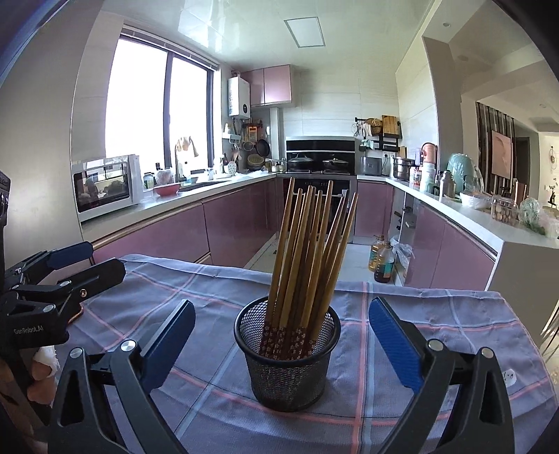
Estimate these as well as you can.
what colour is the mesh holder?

the mesh holder is black.

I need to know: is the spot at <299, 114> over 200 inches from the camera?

No

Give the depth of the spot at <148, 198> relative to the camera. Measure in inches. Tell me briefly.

Roughly 40.7 inches from the viewpoint.

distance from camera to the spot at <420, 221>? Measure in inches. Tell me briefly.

The spot at <420, 221> sits about 43.4 inches away.

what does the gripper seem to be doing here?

it seems to be reaching toward a container on the table, maybe to grab it or something in it.

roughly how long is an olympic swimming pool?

50 metres

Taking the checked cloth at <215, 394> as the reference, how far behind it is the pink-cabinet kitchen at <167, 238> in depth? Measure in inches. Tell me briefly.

The gap is 28.6 inches.

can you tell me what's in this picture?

a black gripper is over a checked cloth with a dark mesh holder full of long thin sticks on it, and there's a kitchen in the background.

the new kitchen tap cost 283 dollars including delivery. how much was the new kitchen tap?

283 dollars

